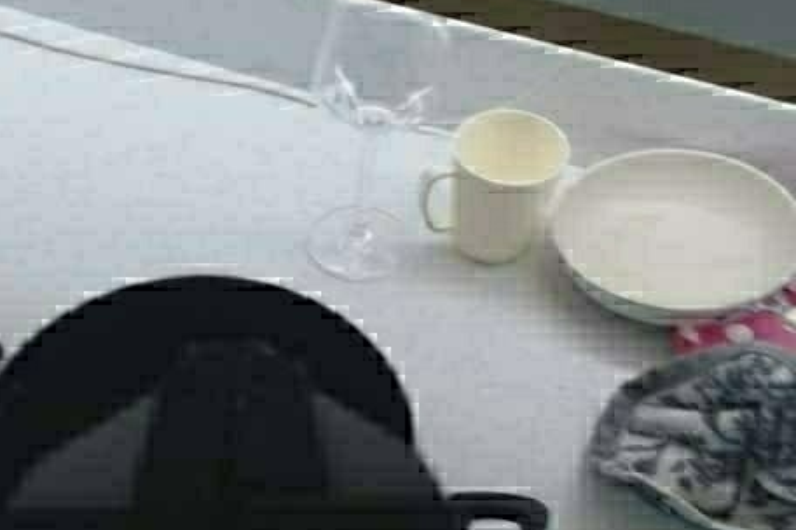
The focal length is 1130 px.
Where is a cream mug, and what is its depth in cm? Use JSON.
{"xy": [510, 154], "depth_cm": 73.5}
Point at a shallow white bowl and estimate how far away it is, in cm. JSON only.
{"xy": [669, 234], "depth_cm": 76.1}
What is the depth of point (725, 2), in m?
0.37
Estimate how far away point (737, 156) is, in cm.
77.2
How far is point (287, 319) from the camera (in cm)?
63.7
